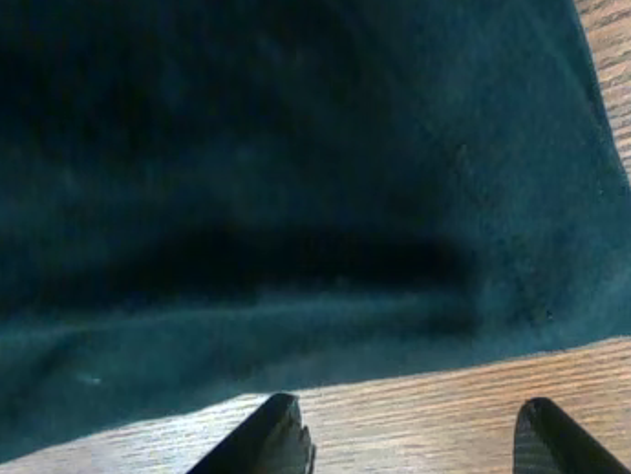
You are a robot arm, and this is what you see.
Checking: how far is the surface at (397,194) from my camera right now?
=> Approximately 0.105 meters.
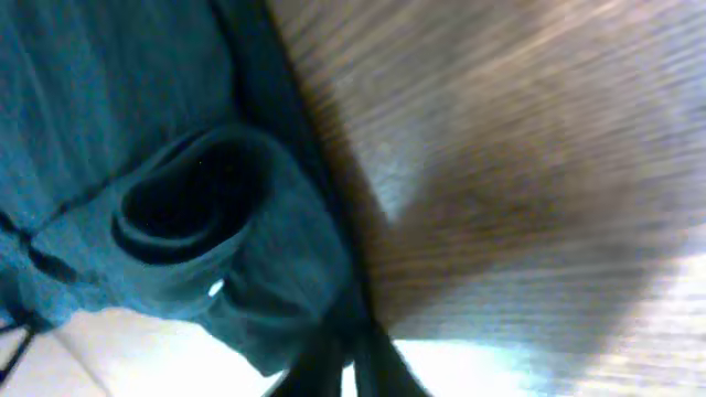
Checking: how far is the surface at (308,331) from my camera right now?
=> Approximately 0.100 meters.
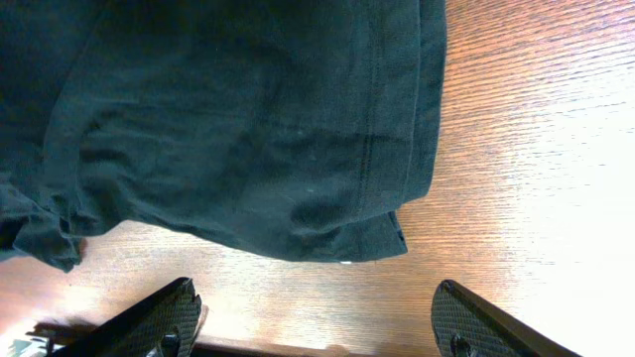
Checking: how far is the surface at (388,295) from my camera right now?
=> Approximately 0.235 meters.
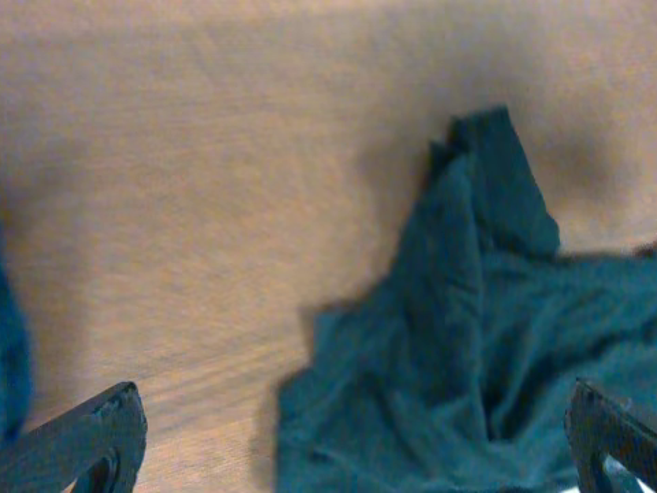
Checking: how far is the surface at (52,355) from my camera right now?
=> Approximately 0.264 meters.
